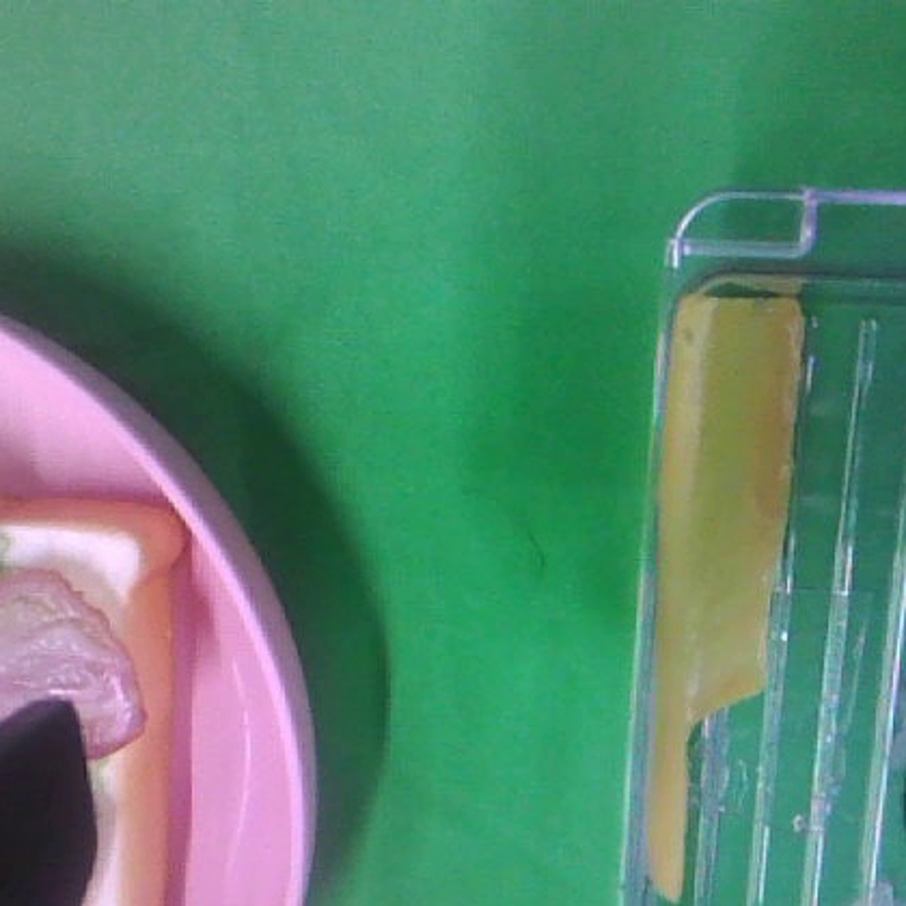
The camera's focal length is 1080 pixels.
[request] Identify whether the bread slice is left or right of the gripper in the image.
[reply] left
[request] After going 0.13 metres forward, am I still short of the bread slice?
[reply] no
